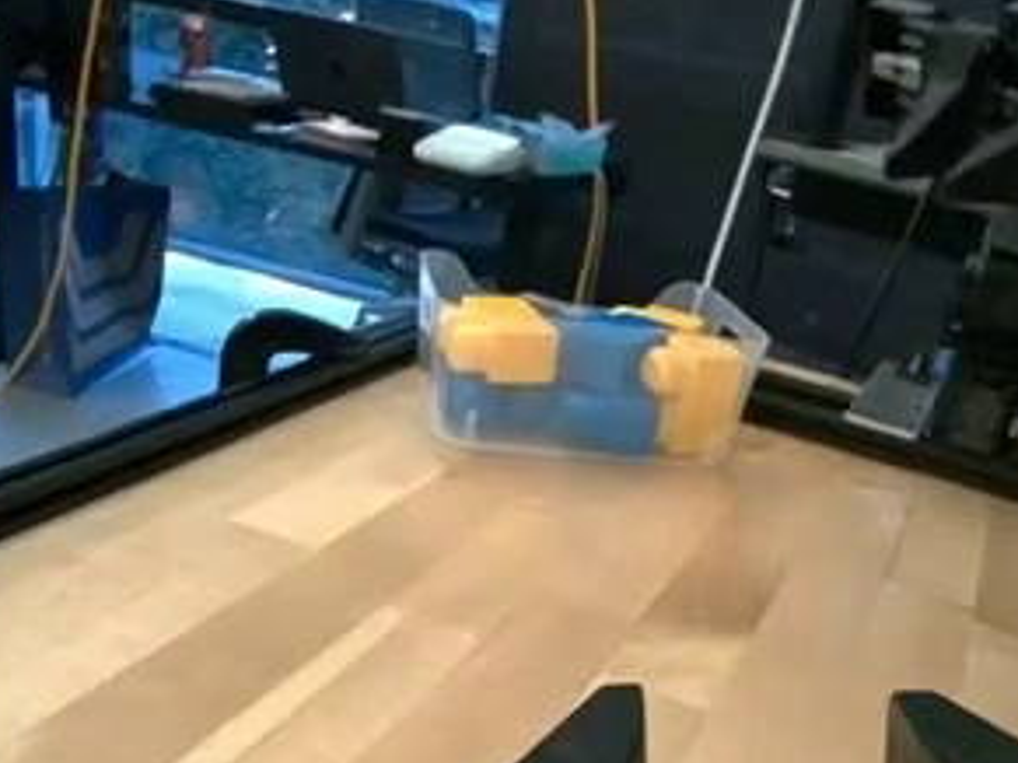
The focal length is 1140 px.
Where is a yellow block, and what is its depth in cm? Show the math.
Pixel: (498, 337)
Edges: (443, 333), (558, 346)
Span in pixels = √((558 − 443)² + (346 − 333)²) = 116 px
Real span ≈ 6.3 cm
Depth = focal length × real span / span in pixels = 1140 × 6.3 / 116 = 61.9 cm
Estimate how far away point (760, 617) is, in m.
0.524
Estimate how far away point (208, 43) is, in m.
2.590
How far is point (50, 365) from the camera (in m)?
2.763
